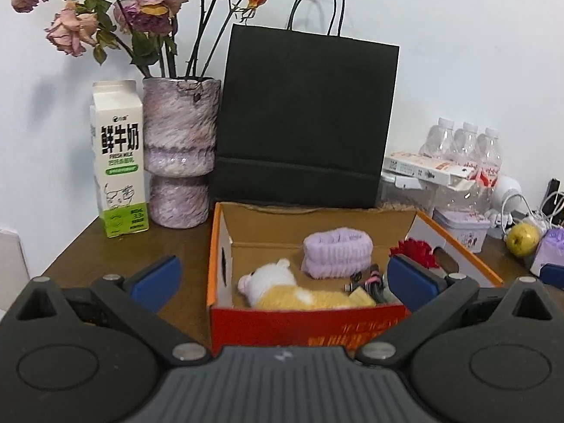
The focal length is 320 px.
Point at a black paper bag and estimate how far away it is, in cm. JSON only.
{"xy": [304, 121], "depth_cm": 46.3}
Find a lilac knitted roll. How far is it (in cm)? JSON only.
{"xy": [338, 253], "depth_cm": 40.3}
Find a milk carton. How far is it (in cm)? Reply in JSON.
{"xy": [117, 109], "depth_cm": 39.7}
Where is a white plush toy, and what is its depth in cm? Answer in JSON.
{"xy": [270, 287], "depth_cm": 30.4}
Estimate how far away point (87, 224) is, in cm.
61.3
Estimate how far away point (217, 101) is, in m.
0.472
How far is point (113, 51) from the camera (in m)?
0.512
